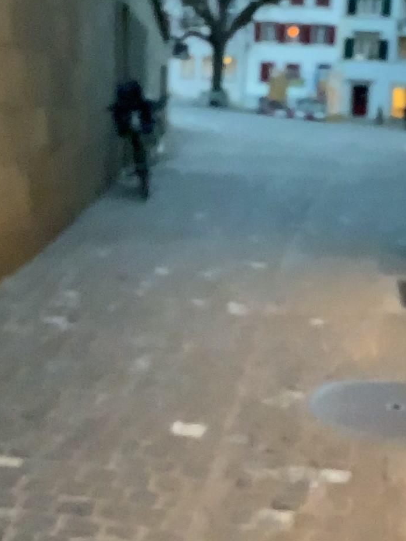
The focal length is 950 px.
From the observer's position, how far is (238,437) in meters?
3.40

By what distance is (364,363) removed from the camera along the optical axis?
4274 millimetres

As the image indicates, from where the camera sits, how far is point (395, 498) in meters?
2.94

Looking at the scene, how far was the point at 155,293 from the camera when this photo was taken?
5074 millimetres

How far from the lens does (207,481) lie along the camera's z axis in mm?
3041

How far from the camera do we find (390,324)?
485 centimetres

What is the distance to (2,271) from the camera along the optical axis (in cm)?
510

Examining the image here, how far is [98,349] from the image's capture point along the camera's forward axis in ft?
13.9
